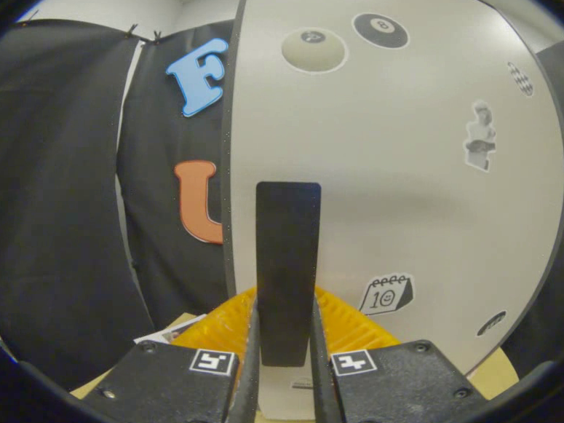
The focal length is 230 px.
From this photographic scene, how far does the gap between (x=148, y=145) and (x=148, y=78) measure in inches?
12.97

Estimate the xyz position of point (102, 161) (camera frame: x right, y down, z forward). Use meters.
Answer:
(-0.655, -0.193, 0.649)

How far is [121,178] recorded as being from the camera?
0.718 metres

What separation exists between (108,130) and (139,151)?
18.3cm

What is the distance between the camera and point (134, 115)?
2.171 ft

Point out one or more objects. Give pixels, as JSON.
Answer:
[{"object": "pale wall", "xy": [108, 2]}]

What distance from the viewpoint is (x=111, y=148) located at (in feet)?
2.214

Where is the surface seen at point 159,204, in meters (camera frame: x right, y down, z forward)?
(-0.418, -0.023, 0.725)

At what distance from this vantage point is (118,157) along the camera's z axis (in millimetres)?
703

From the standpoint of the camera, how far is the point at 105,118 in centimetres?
60.9

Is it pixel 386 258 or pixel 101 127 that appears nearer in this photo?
pixel 386 258

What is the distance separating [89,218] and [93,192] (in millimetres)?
106

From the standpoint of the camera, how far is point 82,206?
59.1 cm

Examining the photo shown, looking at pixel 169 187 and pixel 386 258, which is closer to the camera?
pixel 386 258

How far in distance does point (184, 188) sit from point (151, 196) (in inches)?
5.17

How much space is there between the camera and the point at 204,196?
0.721 m

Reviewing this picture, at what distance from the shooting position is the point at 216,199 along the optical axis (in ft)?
2.368
